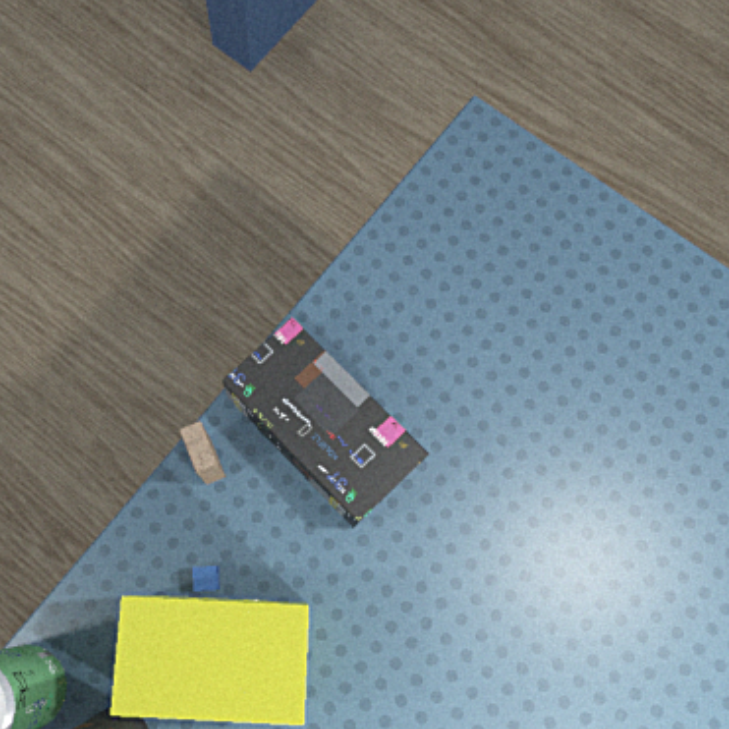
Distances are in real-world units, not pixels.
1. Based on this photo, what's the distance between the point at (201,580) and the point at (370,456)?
0.165 metres
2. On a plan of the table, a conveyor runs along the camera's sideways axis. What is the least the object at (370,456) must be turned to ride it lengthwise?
45 degrees
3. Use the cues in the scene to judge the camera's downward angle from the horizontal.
73 degrees
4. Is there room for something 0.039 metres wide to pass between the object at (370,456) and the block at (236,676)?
yep
